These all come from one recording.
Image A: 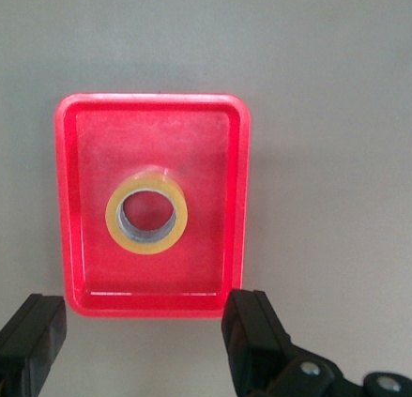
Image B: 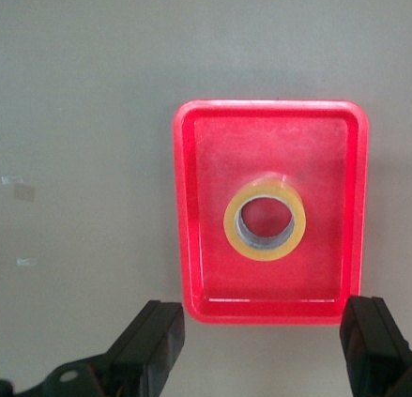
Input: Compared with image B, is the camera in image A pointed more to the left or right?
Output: right
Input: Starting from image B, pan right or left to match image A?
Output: right
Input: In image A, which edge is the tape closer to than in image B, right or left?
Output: left
